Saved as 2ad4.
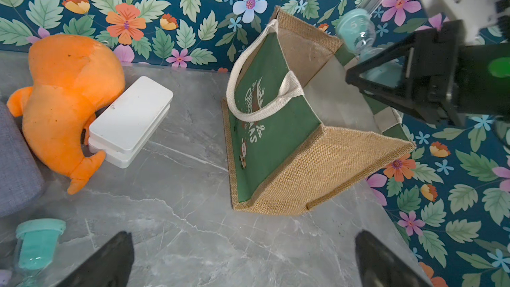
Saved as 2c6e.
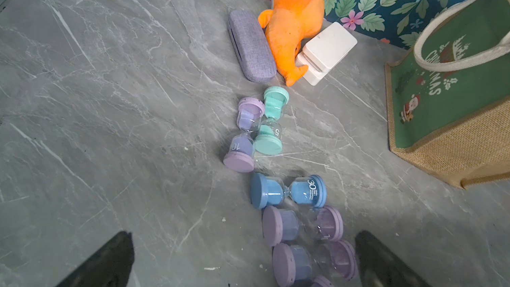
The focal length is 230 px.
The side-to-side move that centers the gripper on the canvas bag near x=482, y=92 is 34.2 centimeters to the right.
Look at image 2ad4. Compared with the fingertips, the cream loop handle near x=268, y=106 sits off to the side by 2.7 centimeters to the right.
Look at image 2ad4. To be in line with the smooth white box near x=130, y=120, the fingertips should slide 18.0 centimeters to the left.
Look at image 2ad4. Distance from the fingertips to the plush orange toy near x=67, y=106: 33.2 centimeters.
